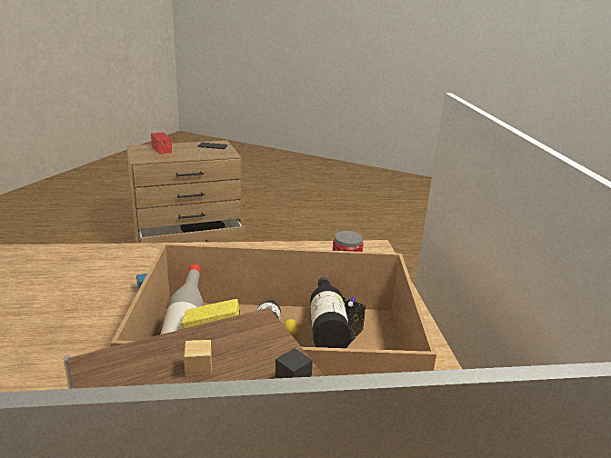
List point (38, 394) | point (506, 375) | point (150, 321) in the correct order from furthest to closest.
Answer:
point (150, 321)
point (506, 375)
point (38, 394)

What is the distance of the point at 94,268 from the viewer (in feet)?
5.070

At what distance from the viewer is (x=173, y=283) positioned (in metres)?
1.380

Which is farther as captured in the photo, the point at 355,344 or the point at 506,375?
the point at 355,344

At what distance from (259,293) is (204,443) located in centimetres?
89.3

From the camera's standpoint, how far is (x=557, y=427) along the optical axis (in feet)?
1.809

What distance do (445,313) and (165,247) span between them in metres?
0.865

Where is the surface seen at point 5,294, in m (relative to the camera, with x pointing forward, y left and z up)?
(1.403, 0.783, -0.172)

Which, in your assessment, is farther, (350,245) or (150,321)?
(350,245)

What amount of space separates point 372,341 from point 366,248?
0.497 metres

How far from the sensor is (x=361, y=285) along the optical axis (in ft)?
4.537

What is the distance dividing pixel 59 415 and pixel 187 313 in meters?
0.655

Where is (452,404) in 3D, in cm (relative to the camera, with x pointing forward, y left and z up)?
(51.8, -14.3, -17.2)

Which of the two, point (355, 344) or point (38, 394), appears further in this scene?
point (355, 344)

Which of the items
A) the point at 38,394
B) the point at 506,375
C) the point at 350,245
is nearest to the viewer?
the point at 38,394

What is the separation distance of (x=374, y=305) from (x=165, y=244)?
561 millimetres

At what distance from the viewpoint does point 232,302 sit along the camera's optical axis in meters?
1.131

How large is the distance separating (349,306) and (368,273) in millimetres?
120

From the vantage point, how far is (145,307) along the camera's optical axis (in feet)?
3.827

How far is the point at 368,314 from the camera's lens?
1.391 metres

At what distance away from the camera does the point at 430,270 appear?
175.8cm

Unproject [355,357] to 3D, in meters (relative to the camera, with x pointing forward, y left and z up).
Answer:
(0.993, -0.094, -0.240)

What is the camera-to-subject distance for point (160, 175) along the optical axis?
2626 millimetres
